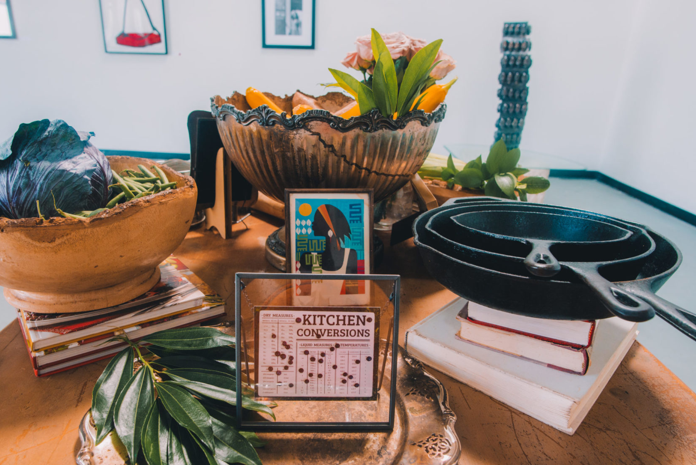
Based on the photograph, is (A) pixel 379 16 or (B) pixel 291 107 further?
(A) pixel 379 16

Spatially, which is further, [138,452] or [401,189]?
[401,189]

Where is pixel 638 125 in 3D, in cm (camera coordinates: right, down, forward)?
(213, -78, 328)

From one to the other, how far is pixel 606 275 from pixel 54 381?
58 centimetres

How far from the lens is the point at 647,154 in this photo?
3.13m

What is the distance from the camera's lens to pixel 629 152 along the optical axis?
11.0 ft

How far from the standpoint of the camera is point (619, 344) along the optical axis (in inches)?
19.4

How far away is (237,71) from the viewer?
378 cm

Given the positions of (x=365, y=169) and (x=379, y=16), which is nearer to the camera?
(x=365, y=169)

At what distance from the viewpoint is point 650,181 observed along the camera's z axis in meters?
3.07

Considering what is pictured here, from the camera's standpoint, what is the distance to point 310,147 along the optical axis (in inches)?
23.6

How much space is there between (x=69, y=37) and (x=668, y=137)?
4.74m

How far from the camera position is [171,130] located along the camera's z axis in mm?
3929

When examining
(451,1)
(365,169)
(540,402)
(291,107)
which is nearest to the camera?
(540,402)

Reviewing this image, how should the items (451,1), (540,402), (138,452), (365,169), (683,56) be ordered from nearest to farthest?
(138,452)
(540,402)
(365,169)
(683,56)
(451,1)

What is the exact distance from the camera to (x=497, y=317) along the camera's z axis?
0.46 meters

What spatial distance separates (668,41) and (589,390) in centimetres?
354

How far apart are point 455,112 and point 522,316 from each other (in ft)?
11.9

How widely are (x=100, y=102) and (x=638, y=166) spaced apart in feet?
14.7

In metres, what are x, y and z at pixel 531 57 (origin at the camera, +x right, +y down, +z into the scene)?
(1.26, -1.20, 3.05)

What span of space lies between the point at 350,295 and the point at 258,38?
150 inches

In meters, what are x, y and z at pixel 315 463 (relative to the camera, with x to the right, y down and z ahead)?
(-0.03, 0.20, 0.35)

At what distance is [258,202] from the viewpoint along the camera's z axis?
100 cm
